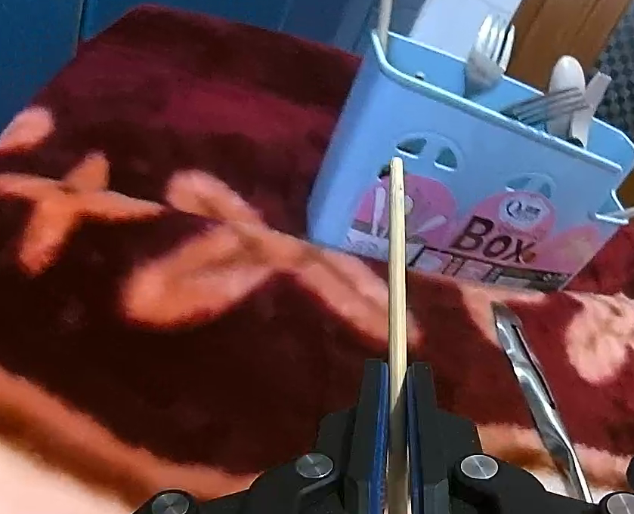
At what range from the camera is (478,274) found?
271 millimetres

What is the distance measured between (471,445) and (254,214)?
0.702ft

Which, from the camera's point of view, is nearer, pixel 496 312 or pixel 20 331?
pixel 20 331

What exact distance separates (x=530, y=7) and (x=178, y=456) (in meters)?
1.54

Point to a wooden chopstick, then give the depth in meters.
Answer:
(397, 311), 0.128 meters

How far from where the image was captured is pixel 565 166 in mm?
210

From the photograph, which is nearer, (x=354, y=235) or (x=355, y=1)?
(x=354, y=235)

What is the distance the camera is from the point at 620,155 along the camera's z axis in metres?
0.26

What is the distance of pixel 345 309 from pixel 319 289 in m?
0.02

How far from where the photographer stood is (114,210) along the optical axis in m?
0.22

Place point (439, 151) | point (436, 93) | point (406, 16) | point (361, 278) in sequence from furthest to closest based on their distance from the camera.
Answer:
point (406, 16)
point (361, 278)
point (439, 151)
point (436, 93)

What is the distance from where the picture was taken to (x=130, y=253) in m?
0.20

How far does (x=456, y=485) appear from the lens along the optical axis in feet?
0.24

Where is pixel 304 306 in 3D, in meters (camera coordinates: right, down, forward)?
(-0.006, 0.022, 0.214)

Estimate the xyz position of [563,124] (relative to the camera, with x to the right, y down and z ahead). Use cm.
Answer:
(14.8, -8.2, 24.8)

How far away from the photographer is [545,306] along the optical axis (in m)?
0.27

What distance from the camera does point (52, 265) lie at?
185 mm

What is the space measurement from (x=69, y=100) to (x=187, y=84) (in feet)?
0.32
